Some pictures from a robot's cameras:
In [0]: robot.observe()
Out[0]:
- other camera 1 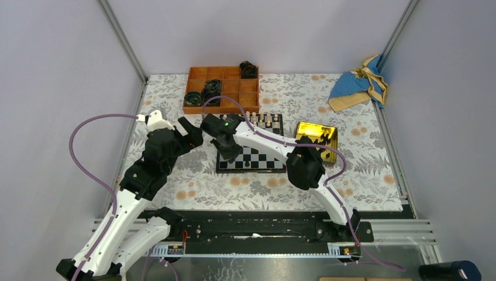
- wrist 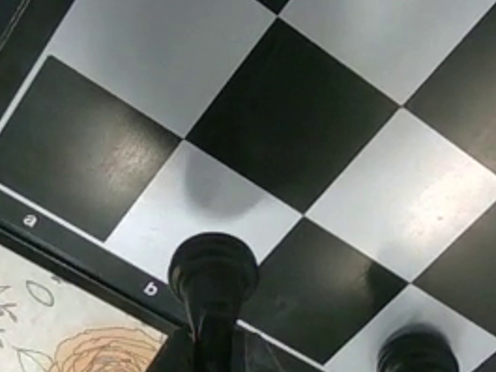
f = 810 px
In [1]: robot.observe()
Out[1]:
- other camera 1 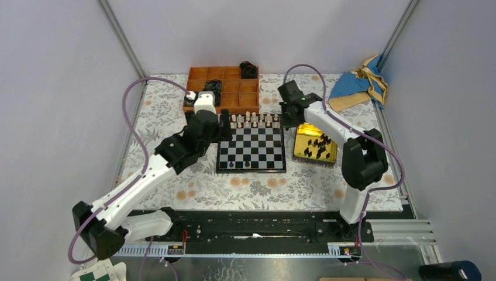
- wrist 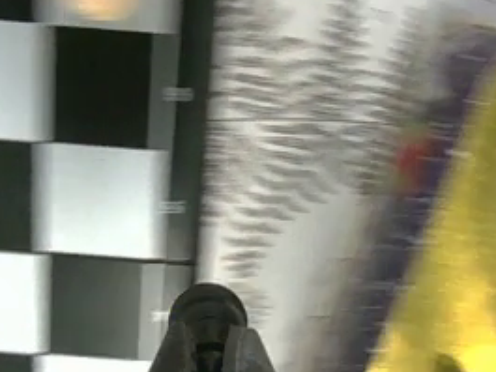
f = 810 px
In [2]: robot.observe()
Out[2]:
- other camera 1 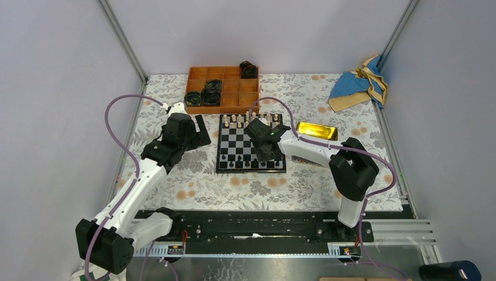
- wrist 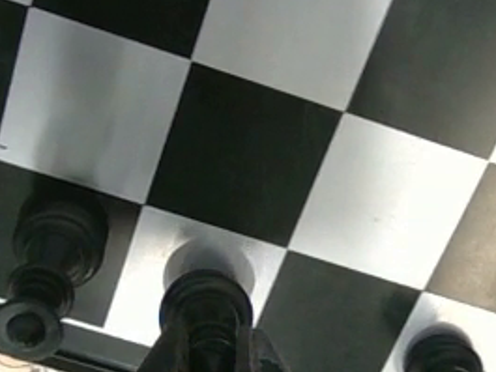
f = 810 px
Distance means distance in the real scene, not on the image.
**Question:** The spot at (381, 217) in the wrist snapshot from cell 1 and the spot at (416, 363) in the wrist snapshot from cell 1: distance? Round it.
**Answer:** 2 inches

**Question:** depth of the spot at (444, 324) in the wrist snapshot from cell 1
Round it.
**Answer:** 10 inches

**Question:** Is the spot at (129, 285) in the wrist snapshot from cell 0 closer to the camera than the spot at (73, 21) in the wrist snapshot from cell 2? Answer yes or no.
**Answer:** no

